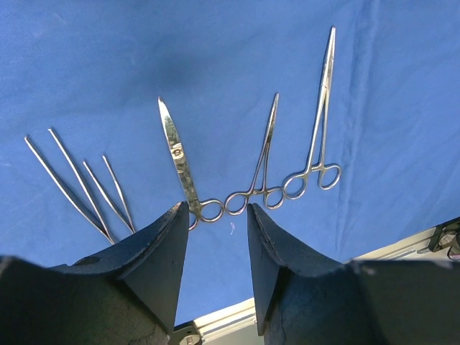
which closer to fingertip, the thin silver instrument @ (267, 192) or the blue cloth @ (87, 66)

the blue cloth

